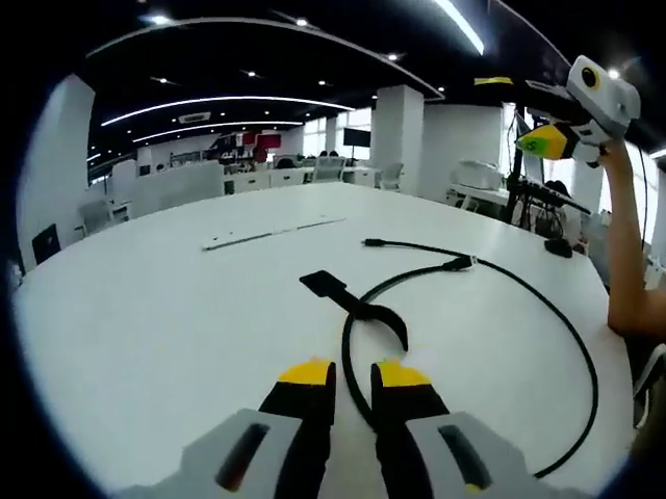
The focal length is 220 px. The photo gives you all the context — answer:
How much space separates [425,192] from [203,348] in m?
5.088

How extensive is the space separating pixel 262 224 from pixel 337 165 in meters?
2.412

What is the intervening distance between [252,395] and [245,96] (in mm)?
5277

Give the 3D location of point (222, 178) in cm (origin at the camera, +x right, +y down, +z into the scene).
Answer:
(-56.7, -35.0, 81.4)

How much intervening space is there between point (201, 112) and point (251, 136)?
1.793 m

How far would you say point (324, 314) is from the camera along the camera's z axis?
18.9 cm

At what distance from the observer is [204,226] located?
0.418 meters

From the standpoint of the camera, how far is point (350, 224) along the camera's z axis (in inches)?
17.29

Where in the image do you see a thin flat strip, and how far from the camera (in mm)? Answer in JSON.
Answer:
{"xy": [330, 284], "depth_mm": 235}

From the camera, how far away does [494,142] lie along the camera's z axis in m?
3.236

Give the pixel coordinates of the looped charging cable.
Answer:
(588,358)

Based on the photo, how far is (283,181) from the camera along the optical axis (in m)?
2.275

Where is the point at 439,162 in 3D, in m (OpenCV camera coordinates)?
(1.970, -2.069, 4.230)

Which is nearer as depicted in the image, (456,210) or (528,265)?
(528,265)

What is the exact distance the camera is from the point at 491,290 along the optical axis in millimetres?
227

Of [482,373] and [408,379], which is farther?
[482,373]

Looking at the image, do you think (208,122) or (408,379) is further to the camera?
(208,122)

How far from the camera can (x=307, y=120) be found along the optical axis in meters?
5.314

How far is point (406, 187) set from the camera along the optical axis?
3.909 meters
